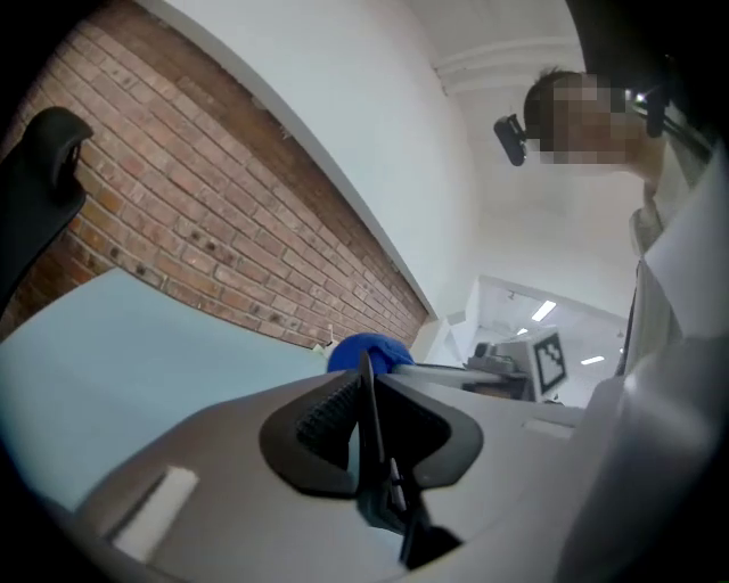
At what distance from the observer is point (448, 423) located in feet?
0.172

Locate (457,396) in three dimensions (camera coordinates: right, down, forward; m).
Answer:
(0.044, 0.050, 0.067)

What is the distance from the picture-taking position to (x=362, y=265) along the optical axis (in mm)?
940

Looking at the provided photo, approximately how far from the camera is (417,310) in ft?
5.282

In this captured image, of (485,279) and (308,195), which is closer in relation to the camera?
(308,195)

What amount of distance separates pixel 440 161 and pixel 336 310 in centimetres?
116.6

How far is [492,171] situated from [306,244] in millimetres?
2101

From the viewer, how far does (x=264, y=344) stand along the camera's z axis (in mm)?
581

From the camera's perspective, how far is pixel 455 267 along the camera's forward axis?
5.111ft

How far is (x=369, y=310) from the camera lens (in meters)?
1.087

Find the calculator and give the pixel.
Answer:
(368, 438)

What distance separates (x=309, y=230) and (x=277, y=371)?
0.537m

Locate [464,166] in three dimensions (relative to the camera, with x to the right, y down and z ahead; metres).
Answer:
(0.898, -1.102, 1.222)

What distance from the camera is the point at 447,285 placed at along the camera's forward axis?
1.537m

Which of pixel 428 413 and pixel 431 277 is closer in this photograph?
pixel 428 413

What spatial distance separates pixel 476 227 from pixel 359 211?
1.832m

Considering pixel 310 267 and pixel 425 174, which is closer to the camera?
pixel 310 267

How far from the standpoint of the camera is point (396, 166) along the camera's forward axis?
27.38 inches
